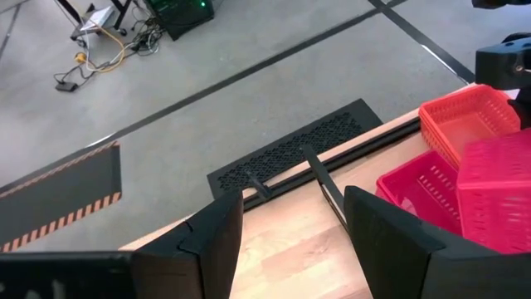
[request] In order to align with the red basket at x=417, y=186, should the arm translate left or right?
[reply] Right
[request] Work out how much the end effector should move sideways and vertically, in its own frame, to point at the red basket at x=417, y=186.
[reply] Right: 21.1 cm / down: 12.8 cm
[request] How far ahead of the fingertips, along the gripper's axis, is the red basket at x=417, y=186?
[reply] 25.9 cm
